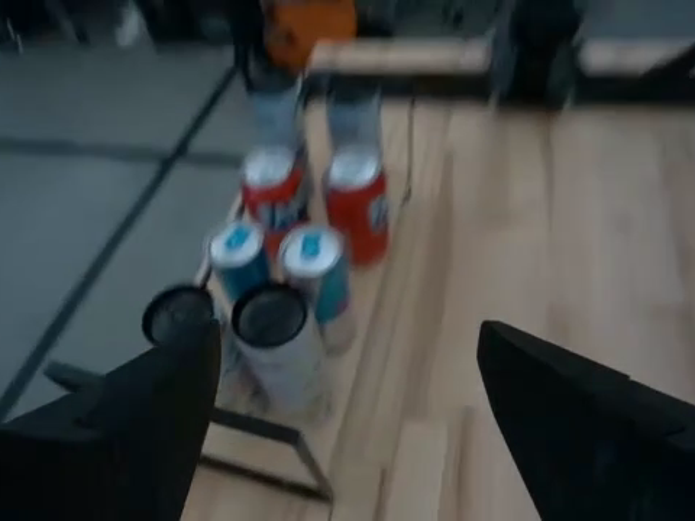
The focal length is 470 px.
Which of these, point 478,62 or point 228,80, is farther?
point 228,80

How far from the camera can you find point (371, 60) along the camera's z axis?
896 mm

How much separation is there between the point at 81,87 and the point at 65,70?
0.953 feet

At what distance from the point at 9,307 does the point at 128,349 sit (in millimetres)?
567

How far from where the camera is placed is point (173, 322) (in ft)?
1.04

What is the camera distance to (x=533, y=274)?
56.0cm

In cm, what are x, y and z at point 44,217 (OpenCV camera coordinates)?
(-131.7, -18.6, 194.1)

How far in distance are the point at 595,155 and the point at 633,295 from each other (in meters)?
0.24

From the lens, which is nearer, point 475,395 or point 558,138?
point 475,395

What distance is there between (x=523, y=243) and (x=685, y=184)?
0.23 metres

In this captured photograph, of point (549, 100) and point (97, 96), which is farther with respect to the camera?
point (97, 96)

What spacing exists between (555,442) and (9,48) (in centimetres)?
410.5

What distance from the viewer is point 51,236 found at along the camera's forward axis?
185.8cm

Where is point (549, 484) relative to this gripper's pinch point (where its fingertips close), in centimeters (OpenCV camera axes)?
(3.2, 1.9, -2.6)

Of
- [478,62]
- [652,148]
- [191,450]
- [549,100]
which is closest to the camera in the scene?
[191,450]

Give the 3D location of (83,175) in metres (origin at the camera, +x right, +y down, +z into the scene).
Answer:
(-1.236, -0.396, 2.106)

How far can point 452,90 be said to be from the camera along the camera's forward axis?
31.31 inches

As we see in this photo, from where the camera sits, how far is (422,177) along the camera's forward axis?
684 mm

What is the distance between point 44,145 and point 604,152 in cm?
253.9

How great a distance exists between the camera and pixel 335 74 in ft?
2.83

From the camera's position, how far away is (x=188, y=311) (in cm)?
32.3

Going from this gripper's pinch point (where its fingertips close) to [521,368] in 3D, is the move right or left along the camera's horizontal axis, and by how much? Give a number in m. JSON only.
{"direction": "right", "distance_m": 0.030}

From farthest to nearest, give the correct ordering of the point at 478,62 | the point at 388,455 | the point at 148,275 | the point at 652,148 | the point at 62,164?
the point at 62,164 → the point at 148,275 → the point at 478,62 → the point at 652,148 → the point at 388,455

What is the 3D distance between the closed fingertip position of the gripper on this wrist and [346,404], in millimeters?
342

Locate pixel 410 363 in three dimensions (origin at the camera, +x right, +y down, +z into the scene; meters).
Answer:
(0.065, 0.110, 0.501)

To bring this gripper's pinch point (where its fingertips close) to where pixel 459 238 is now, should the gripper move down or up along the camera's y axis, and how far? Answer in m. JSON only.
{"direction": "up", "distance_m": 0.048}

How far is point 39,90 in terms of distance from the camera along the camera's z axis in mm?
2655
